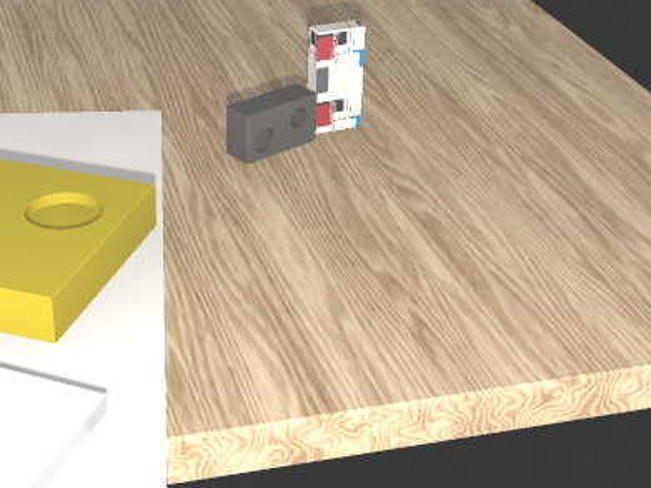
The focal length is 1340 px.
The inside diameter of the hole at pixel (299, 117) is 15 mm.
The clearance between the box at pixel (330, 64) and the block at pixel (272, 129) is 5 mm.
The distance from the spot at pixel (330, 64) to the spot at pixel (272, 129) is 65 mm.
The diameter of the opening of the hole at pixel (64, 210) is 47 mm.
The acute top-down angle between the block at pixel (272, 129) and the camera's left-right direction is 42 deg.
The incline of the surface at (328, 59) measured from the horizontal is 90 deg.
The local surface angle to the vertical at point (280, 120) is 1 deg.
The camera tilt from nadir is 61 deg.
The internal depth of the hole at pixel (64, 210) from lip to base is 7 mm.
